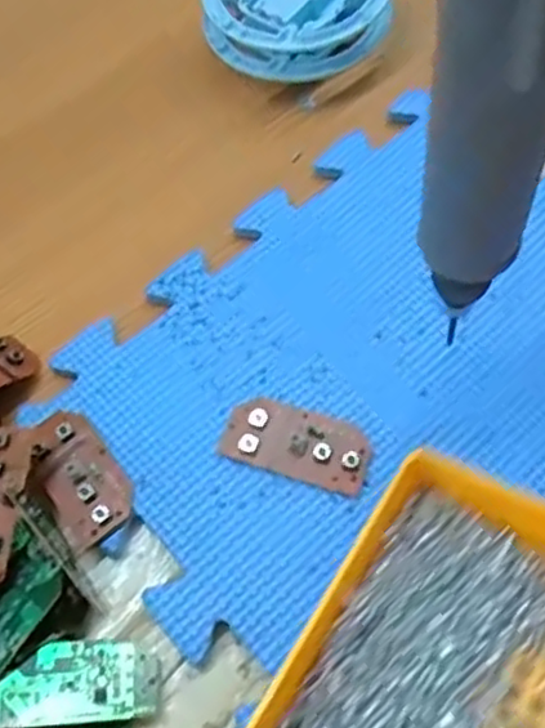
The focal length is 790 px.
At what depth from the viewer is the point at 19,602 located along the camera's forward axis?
302 mm

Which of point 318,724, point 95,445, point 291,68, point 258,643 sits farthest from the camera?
point 291,68

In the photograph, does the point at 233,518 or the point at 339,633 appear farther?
the point at 233,518

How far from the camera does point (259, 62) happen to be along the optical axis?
16.43 inches

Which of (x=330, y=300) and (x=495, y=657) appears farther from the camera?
(x=330, y=300)

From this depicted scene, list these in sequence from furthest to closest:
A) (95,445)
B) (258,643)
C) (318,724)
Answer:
1. (95,445)
2. (258,643)
3. (318,724)

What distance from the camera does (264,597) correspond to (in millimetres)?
305

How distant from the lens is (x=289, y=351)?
1.156 feet

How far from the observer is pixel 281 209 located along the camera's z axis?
0.394 metres

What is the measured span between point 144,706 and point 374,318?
0.594 feet

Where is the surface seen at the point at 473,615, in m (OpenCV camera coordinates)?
(0.061, 0.076, 0.244)

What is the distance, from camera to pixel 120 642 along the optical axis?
0.307m

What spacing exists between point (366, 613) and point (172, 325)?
0.172 m

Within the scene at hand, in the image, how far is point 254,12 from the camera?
42.7cm

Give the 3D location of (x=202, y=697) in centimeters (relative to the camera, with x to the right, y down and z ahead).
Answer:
(-2.6, 12.4, 30.1)

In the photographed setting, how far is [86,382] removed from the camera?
0.356 metres

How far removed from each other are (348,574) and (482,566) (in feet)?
0.140

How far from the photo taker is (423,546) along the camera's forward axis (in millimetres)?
254

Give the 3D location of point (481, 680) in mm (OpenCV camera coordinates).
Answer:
(61, 93, 235)

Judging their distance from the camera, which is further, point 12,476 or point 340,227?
point 340,227

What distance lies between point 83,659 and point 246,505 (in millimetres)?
82

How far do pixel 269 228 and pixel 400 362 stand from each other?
98 millimetres

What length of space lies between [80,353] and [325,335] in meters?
0.113
